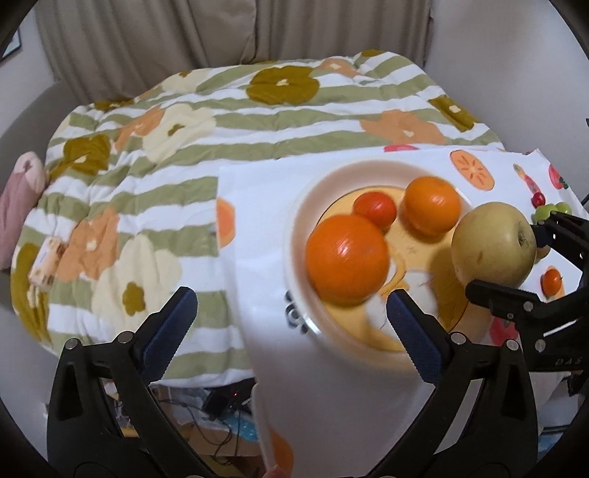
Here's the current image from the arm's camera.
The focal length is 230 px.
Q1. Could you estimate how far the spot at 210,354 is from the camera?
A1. 0.385 m

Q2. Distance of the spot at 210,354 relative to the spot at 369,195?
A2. 0.420 m

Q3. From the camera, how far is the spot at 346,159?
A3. 0.266 m

